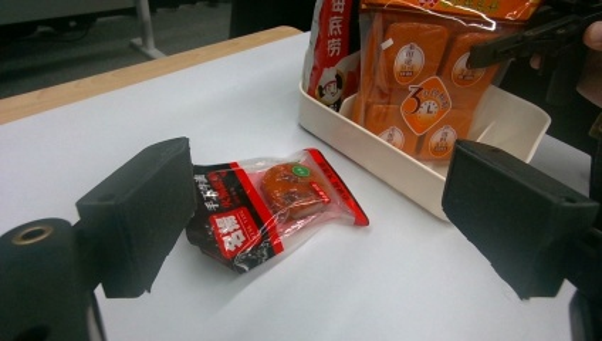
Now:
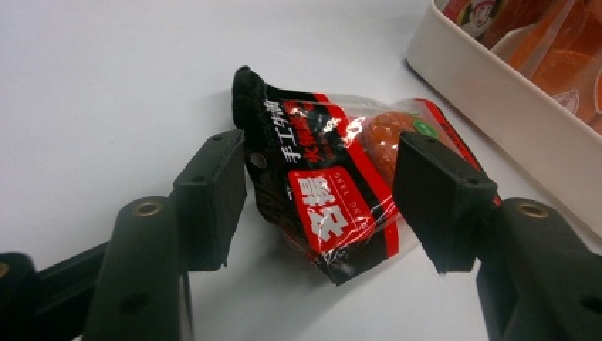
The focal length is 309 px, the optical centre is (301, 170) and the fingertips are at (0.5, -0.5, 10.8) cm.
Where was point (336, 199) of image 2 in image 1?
[240, 226]
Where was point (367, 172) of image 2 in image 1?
[258, 207]
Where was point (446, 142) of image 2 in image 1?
[318, 176]
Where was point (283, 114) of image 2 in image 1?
[207, 181]
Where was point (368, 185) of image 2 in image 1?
[258, 214]
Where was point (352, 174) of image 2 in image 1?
[250, 209]
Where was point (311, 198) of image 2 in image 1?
[224, 228]
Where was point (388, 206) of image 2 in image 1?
[270, 224]
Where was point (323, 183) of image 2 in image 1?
[232, 219]
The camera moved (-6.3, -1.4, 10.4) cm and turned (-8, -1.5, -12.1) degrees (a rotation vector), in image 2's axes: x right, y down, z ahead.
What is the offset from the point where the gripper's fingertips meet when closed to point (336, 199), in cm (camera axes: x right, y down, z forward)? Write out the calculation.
In image 1: (240, 226)
Lens distortion: small
With the camera's turn undone = (240, 226) rotated by (8, 1.5, 12.1) degrees = (243, 170)
Disparity in x = 243 − 336 = -93 px
Pixels from centre = 243 − 301 = -58 px
Depth = (focal length × move right − pixels from centre × move ahead) ÷ disparity = (309 × (-6.3) − (-58) × 10.4) ÷ (-93) = (-1946.7 − (-603.2)) ÷ (-93) = -1343.5 ÷ (-93) = 14.4 cm
Right of the camera = (x − centre x) × depth ÷ focal length = (336 − 301) × 14.4 ÷ 309 = 1.6 cm
Down from the camera = (y − centre y) × depth ÷ focal length = (199 − 170) × 14.4 ÷ 309 = 1.4 cm
Offset = (right, down, depth) − fingertips = (1.6, 1.4, 14.4) − (0.5, -0.5, 10.8) = (1.1, 1.9, 3.6) cm
Would closing now pinch that exact spot? no
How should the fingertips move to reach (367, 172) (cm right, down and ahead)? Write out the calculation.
In image 1: (258, 207)
Lens distortion: small
With the camera's turn undone = (258, 207) rotated by (8, 1.5, 12.1) degrees = (264, 155)
Disparity in x = 264 − 367 = -103 px
Pixels from centre = 264 − 301 = -37 px
Depth = (focal length × move right − pixels from centre × move ahead) ÷ disparity = (309 × (-6.3) − (-37) × 10.4) ÷ (-103) = (-1946.7 − (-384.8)) ÷ (-103) = -1561.9 ÷ (-103) = 15.2 cm
Right of the camera = (x − centre x) × depth ÷ focal length = (367 − 301) × 15.2 ÷ 309 = 3.2 cm
Down from the camera = (y − centre y) × depth ÷ focal length = (172 − 170) × 15.2 ÷ 309 = 0.1 cm
Offset = (right, down, depth) − fingertips = (3.2, 0.1, 15.2) − (0.5, -0.5, 10.8) = (2.7, 0.6, 4.4) cm
Would closing now pinch that exact spot? no
